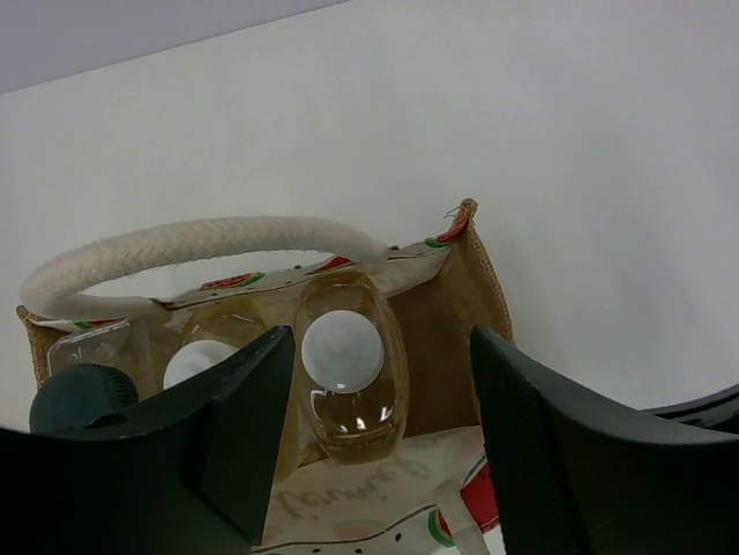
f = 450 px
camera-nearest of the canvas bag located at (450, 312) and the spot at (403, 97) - the canvas bag located at (450, 312)
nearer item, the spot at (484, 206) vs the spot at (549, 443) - the spot at (549, 443)
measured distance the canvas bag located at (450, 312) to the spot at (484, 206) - 10 cm
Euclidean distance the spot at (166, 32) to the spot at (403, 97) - 24 cm
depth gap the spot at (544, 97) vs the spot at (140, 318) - 21 cm
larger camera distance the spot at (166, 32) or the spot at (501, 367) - the spot at (166, 32)
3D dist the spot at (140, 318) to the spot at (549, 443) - 18 cm
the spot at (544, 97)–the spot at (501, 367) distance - 38 cm
